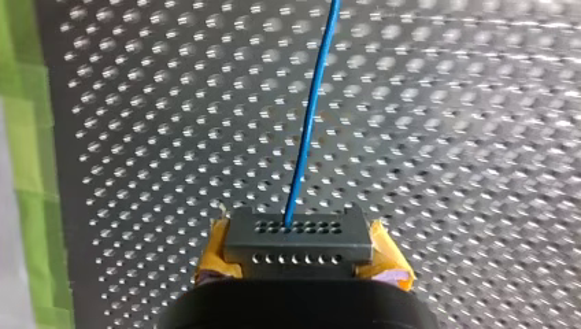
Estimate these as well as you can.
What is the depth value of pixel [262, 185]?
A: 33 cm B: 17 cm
A
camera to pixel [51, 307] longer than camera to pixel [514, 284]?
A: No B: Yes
B
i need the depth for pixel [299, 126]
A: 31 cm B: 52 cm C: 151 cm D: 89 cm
A
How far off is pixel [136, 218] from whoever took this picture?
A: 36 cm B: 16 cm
A
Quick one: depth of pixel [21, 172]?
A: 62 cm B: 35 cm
B
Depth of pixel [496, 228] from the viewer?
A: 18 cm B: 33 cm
B
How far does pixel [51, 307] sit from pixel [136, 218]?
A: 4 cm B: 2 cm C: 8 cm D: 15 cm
D
